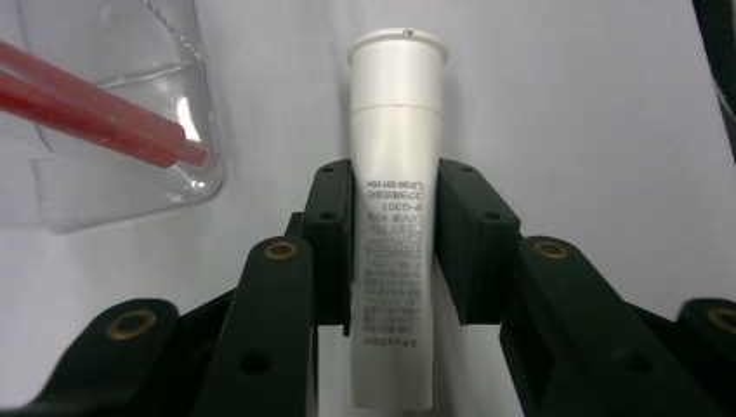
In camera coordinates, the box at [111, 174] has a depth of 4.7 in.
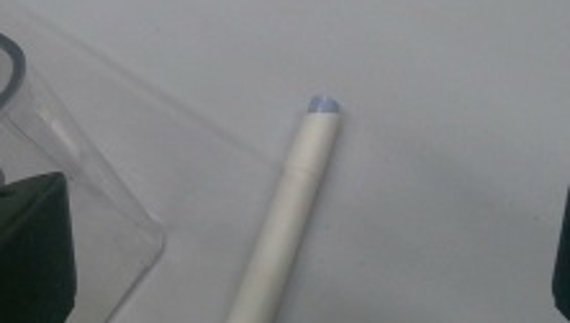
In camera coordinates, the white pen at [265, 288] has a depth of 6.8 in.
